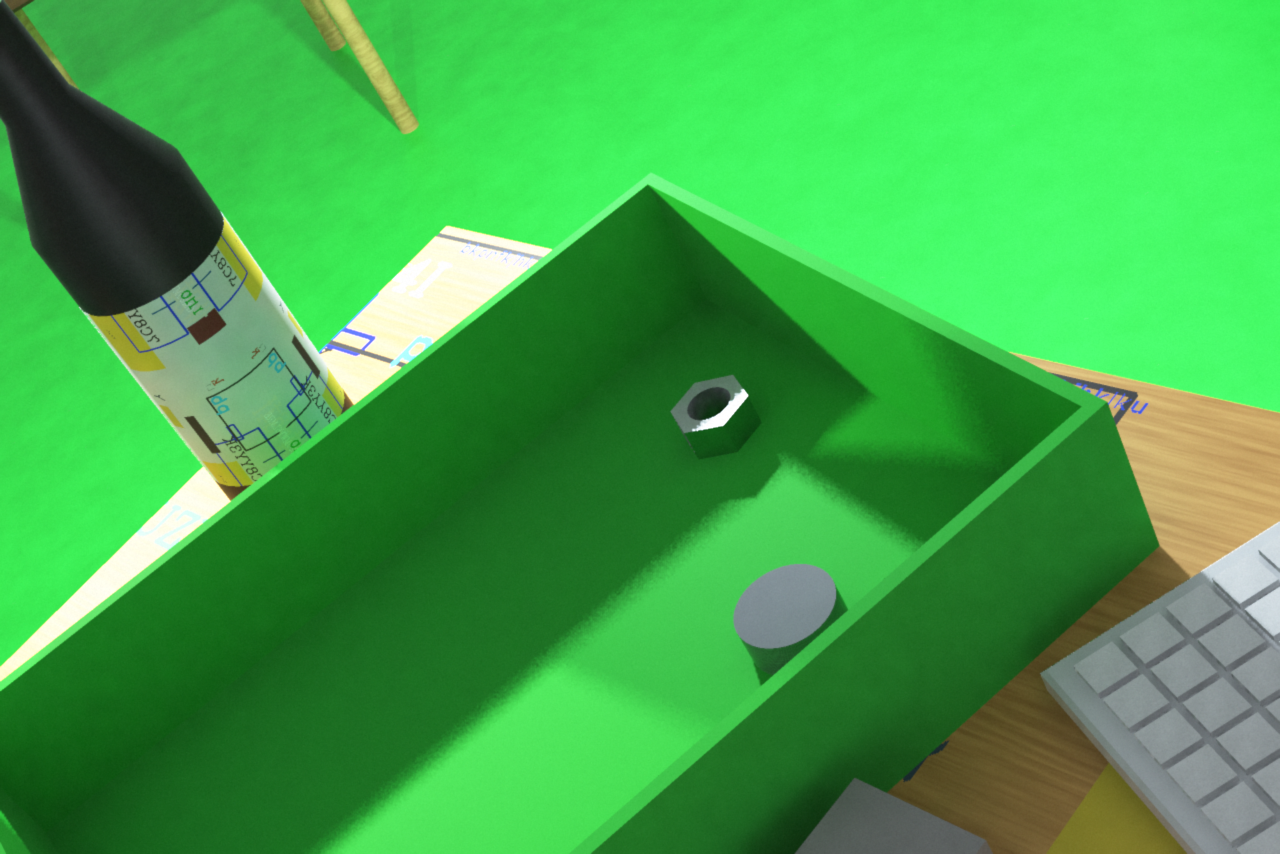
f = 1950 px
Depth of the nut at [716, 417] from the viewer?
84.3 cm.

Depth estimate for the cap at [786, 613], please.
74.0 cm.

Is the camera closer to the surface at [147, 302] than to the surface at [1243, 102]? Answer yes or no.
Yes.

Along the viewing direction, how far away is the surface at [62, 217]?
82.7 cm.

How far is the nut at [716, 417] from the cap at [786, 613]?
13.0 cm.

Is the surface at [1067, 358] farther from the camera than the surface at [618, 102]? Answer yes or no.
No.

